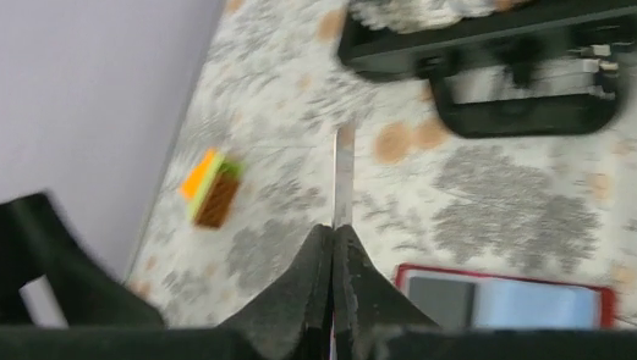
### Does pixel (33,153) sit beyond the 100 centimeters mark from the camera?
no

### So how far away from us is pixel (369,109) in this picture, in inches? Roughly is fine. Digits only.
19

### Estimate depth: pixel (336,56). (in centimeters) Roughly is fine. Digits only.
46

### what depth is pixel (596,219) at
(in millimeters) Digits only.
322

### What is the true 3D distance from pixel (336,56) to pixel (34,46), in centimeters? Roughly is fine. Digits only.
45

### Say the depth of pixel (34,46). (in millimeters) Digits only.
694

